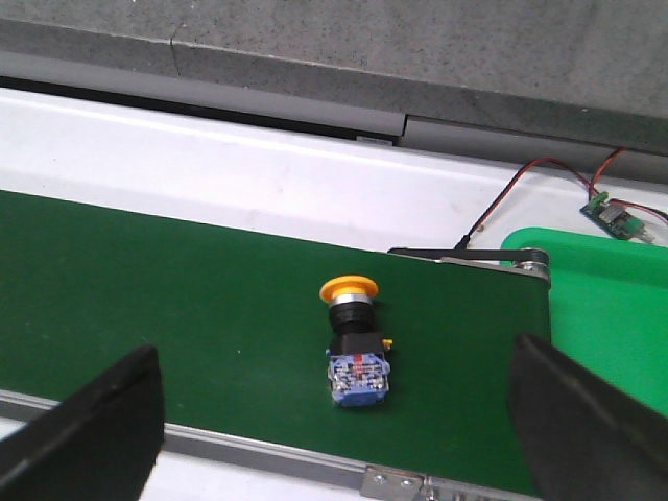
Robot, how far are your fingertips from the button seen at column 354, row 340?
192 mm
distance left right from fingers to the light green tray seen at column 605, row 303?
right by 225 mm
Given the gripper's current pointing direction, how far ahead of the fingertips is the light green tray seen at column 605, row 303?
292 mm
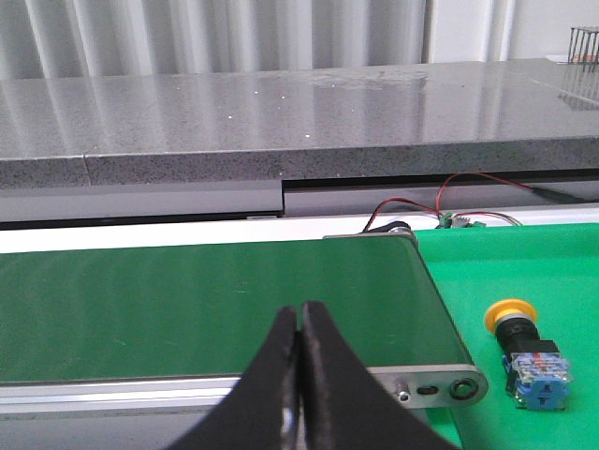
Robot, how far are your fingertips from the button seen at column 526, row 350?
262 mm
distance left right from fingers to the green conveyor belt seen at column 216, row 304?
left by 59 mm
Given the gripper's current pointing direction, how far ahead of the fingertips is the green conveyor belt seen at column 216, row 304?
177 mm
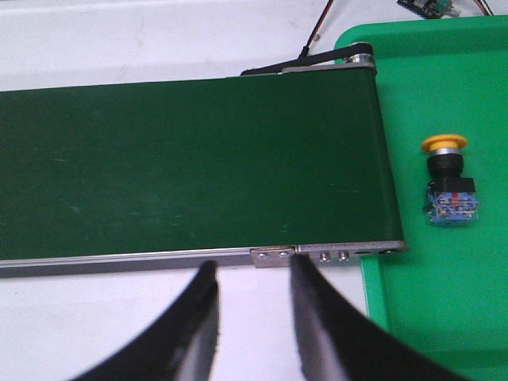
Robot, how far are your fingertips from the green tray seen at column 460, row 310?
270 mm
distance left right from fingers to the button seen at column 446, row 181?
right by 158 mm
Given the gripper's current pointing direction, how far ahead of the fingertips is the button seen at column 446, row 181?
211 mm
